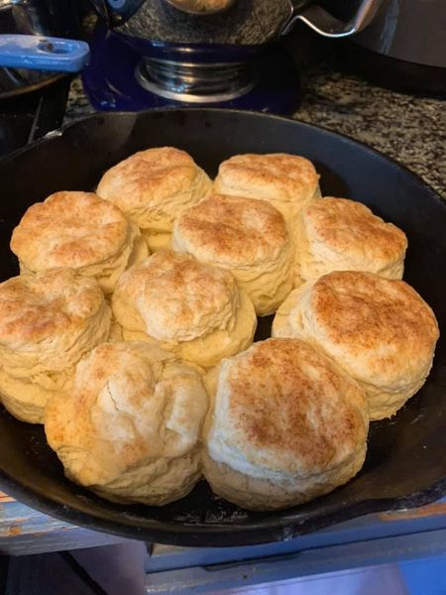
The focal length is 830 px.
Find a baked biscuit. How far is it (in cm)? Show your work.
Position in the image: (282, 426)
Opposite edges: (225, 496), (334, 363)
Apparent span = √((334 − 225)² + (496 − 363)²) = 172 px
Physical span ≈ 7.2 cm
Depth = focal length × physical span ÷ apparent span = 830 × 7.2 ÷ 172 = 34.7 cm
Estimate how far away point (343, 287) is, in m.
0.39
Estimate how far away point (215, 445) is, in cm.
35.0
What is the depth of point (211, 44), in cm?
47.4
